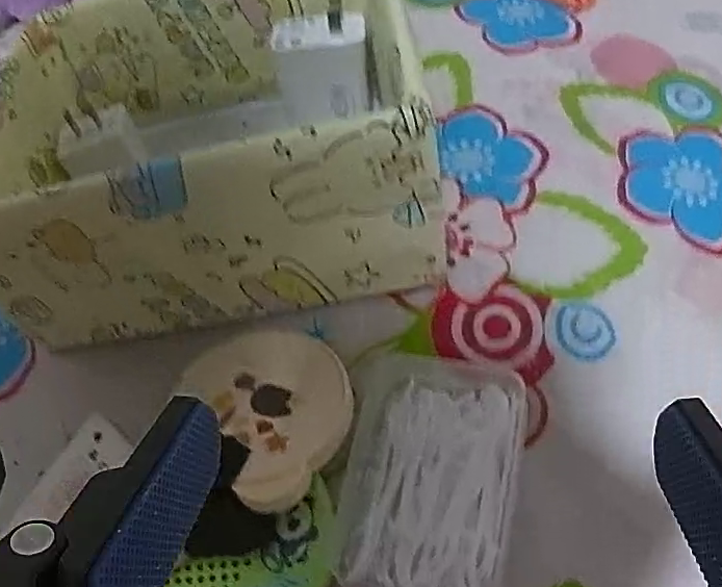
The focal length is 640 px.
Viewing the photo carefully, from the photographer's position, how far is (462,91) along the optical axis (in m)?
0.344

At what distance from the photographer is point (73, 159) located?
0.294 m

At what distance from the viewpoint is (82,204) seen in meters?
0.202

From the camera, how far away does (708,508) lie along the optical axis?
0.086 m

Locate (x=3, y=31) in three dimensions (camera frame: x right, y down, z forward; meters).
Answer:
(-0.350, -0.237, 0.507)

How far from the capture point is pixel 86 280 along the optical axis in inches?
9.35

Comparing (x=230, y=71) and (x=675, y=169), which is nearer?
(x=675, y=169)

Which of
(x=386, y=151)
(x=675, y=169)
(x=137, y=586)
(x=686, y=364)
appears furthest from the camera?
(x=675, y=169)

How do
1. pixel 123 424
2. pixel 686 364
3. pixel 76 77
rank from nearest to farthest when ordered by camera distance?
pixel 686 364 < pixel 123 424 < pixel 76 77

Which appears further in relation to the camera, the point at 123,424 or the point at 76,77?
the point at 76,77

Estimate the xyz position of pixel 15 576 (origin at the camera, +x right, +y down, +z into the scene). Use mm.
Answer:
(-46, 38, 70)

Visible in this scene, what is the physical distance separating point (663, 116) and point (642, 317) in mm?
131

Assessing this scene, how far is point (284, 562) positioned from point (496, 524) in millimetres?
75

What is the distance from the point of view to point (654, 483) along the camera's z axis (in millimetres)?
211

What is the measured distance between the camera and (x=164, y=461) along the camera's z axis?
9.7 centimetres

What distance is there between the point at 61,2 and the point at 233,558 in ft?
1.648

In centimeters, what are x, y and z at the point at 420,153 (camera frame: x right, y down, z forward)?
(1.9, -4.6, 20.6)

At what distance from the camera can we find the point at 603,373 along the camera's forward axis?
0.785ft

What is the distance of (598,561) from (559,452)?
0.146ft

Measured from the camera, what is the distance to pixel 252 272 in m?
0.243

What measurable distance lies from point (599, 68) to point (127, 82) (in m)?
0.272

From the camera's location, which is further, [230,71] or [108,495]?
[230,71]

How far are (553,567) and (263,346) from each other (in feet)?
0.463
